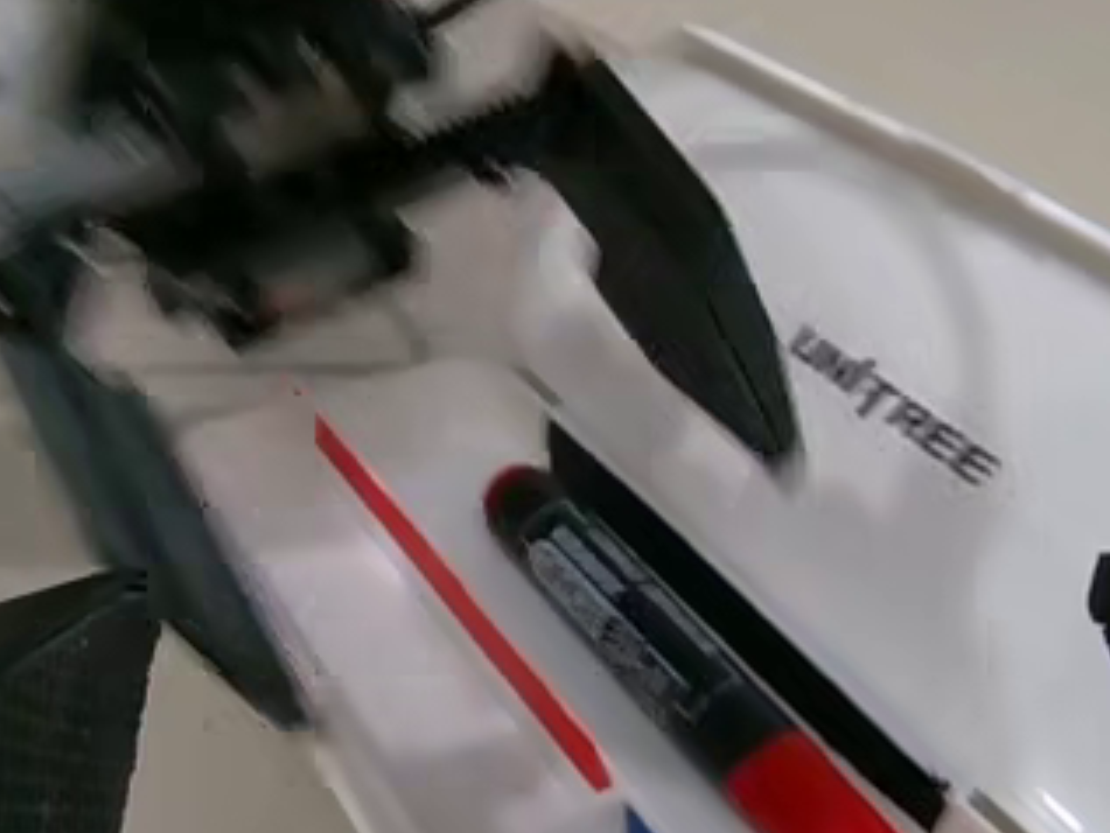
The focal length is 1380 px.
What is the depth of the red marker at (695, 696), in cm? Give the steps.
True size ~ 1.8 cm
Opposite edges: (664, 726), (733, 661)
Apparent size = sqrt((733 - 664)**2 + (726 - 661)**2) = 95 px
Distance from the camera = focal length * true size / apparent size = 1380 * 1.8 / 95 = 26.1 cm
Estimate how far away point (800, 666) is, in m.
0.269
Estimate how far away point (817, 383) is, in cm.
29.2
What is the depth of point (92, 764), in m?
0.087
